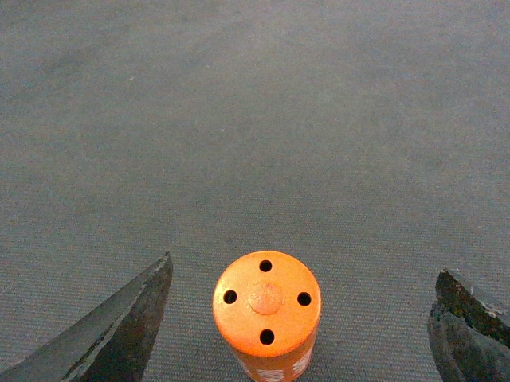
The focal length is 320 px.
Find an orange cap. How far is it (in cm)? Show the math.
Position in the image: (266, 300)
Opposite edges: (213, 316), (319, 316)
Apparent span = 319 − 213 = 106 px
Actual span ≈ 4.3 cm
Distance from the camera = focal length × actual span / apparent span = 320 × 4.3 / 106 = 13.0 cm
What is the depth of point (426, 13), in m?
0.562
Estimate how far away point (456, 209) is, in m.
0.261
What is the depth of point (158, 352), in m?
0.199
